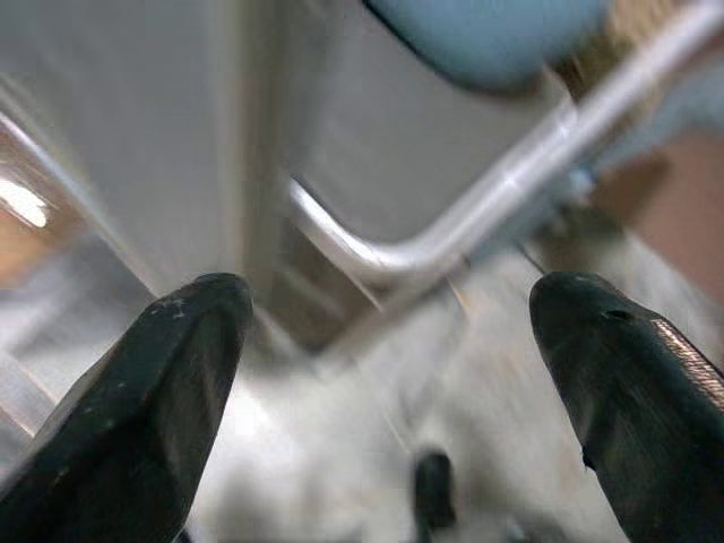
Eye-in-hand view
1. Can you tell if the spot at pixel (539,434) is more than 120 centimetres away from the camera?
no
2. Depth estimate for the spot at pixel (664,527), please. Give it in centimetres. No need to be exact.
6 centimetres
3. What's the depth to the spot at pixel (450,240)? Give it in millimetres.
427 millimetres
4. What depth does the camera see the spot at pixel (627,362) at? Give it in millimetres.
69 millimetres
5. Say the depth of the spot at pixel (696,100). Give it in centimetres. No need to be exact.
49 centimetres
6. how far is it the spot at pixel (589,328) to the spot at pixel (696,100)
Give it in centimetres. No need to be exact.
56 centimetres
